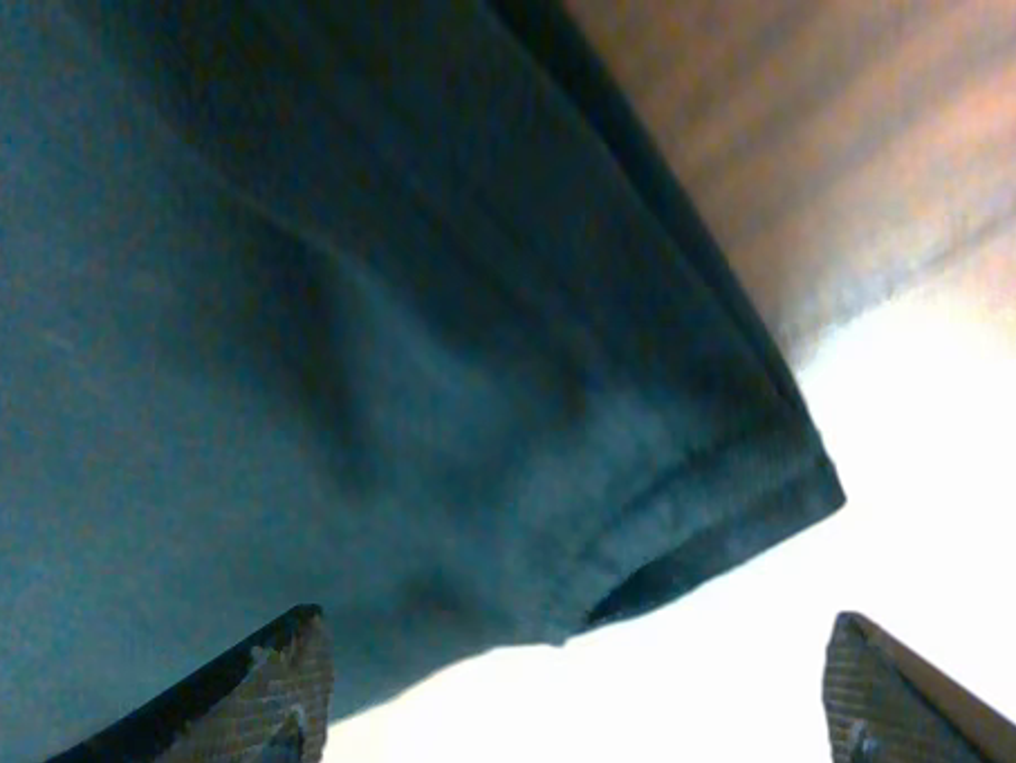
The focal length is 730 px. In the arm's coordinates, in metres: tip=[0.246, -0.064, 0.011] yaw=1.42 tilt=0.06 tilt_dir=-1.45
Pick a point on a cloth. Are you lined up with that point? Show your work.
Cloth: pixel (319, 339)
Where the gripper would land: (587, 561)
Offset right in the picture ≈ -0.039 m
Offset up in the picture ≈ 0.035 m
Picture right, in the arm's axes = (cos(yaw), sin(yaw)) = (cos(1.42), sin(1.42)) = (0.150, 0.989)
Picture up, in the arm's axes = (-sin(yaw), cos(yaw)) = (-0.989, 0.150)
Move = offset right × picture right + offset up × picture up = -0.039 × (0.150, 0.989) + 0.035 × (-0.989, 0.150) = (-0.040, -0.033) m
Goal = tip + move = (0.246, -0.064) + (-0.040, -0.033) = (0.206, -0.097) m
Length of the move = √((-0.040)² + (-0.033)²) = 0.052 m
Lined up (within 0.02 m)? 0.052 ≥ 0.02, so no
